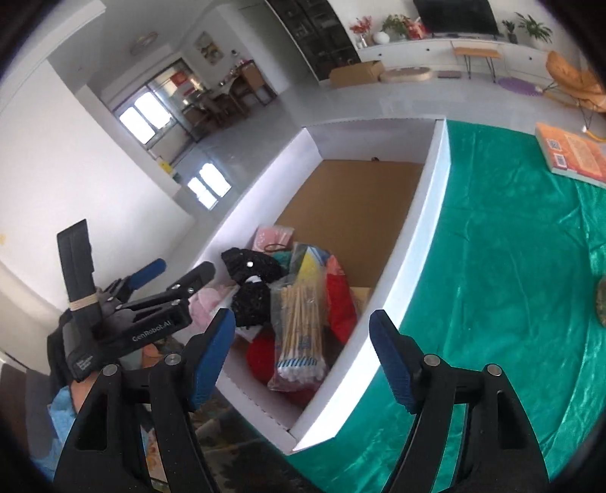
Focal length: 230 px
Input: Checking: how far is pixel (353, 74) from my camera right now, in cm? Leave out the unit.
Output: 200.9
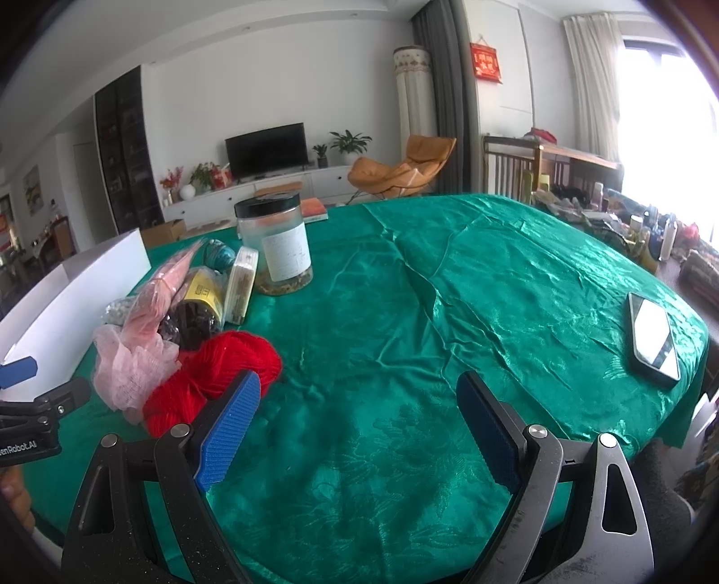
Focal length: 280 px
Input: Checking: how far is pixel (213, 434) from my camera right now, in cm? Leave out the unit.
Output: 6.9
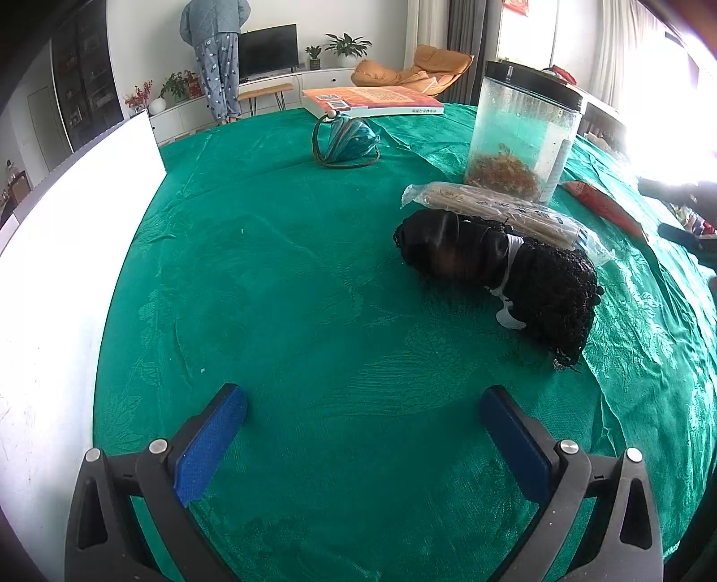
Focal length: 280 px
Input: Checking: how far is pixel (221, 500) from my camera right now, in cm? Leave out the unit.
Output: 8.0
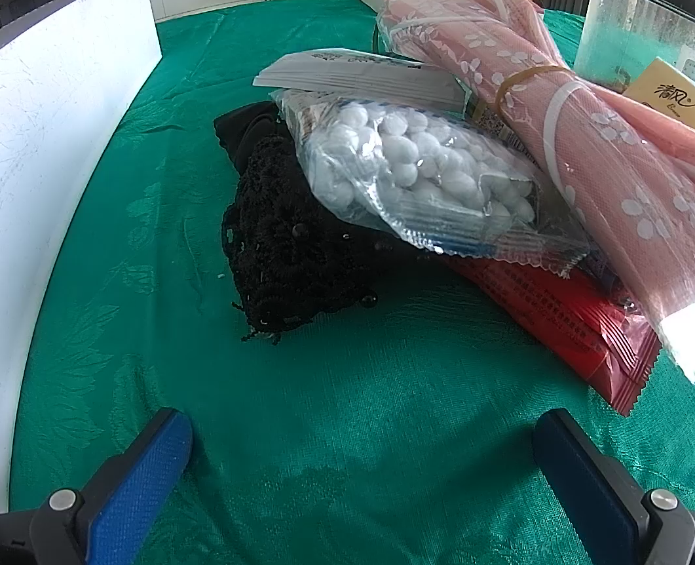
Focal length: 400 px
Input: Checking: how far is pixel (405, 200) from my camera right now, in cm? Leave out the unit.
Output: 7.9
